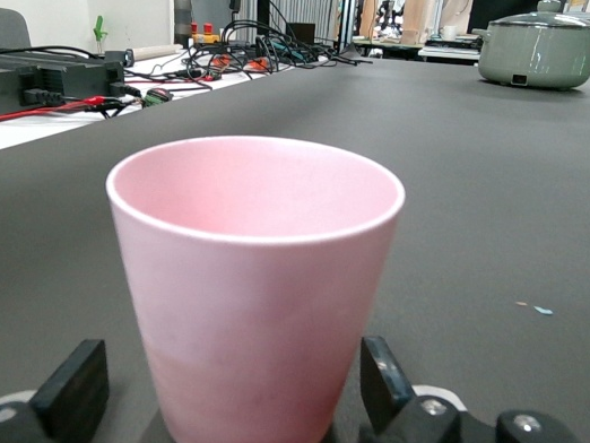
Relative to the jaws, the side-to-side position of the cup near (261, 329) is 1.0 centimeters to the right.
